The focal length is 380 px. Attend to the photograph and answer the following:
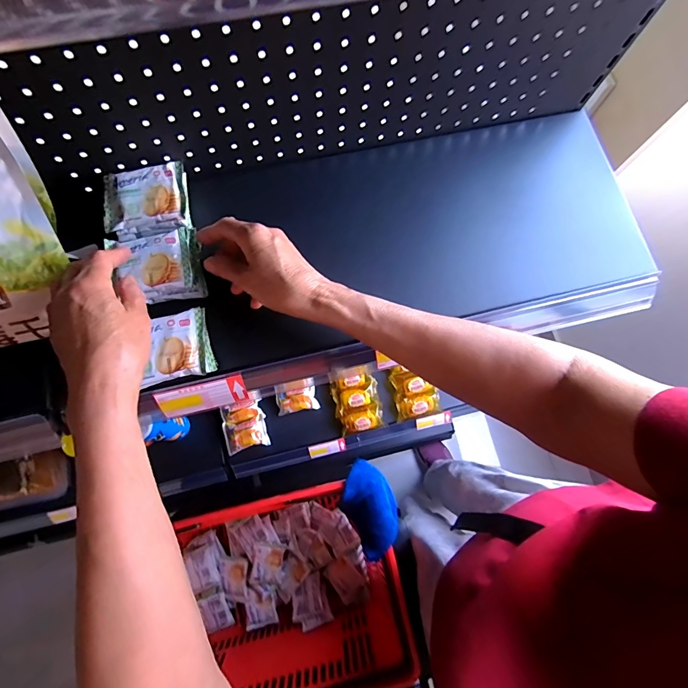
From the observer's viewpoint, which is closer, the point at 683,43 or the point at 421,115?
the point at 421,115

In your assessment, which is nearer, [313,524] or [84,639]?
[84,639]

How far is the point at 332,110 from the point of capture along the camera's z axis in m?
0.414

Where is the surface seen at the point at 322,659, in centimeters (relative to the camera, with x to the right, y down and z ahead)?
(-3.8, 55.4, 67.1)

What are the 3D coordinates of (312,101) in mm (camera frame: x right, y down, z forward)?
(-33, -252, 397)

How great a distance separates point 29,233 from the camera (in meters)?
0.353

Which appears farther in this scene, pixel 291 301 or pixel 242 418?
pixel 242 418

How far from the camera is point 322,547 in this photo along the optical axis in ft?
2.723

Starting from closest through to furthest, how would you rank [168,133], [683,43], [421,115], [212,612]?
1. [168,133]
2. [421,115]
3. [683,43]
4. [212,612]

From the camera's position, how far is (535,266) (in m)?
0.568

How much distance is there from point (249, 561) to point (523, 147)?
0.897 metres

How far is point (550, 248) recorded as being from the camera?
0.550 m

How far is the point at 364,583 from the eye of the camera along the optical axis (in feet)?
2.611

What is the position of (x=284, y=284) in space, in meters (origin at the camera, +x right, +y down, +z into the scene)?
(-0.054, -0.054, 0.346)

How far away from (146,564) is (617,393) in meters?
0.350

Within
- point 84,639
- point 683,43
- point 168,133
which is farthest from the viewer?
point 683,43

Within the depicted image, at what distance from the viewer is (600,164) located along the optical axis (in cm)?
48.6

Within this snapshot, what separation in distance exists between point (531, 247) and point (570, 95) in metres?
0.189

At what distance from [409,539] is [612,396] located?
55.6 cm

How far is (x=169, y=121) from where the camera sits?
0.379 metres

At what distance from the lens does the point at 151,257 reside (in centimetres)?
39.2

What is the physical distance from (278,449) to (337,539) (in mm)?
247

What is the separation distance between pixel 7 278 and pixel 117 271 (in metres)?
0.091
